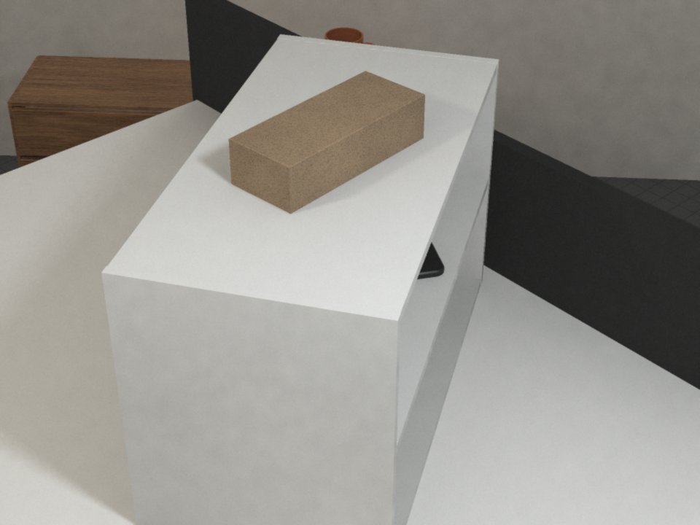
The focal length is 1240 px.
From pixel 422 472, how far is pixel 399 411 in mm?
176

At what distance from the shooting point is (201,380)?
1.068 metres

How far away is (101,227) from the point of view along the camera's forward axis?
1.632 meters

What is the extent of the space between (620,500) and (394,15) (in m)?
1.986

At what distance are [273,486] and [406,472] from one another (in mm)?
179

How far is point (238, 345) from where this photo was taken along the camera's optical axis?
40.69 inches

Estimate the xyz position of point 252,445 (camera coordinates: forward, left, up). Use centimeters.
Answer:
(109.6, 8.6, -16.2)

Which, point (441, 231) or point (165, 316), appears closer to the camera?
point (165, 316)

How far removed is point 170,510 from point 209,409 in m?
0.147

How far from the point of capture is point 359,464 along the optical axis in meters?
1.074

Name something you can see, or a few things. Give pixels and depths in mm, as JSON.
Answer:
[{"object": "box", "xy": [326, 141], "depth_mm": 1113}]

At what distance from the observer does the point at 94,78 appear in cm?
246.6

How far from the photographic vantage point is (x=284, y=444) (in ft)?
3.558

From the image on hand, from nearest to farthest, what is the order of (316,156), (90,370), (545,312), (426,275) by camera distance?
(316,156) < (426,275) < (90,370) < (545,312)

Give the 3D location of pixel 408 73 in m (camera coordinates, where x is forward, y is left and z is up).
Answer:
(1.335, -0.063, 0.204)

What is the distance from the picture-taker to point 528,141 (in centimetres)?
319.3

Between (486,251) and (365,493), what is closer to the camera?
(365,493)

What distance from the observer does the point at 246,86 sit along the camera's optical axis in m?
1.309
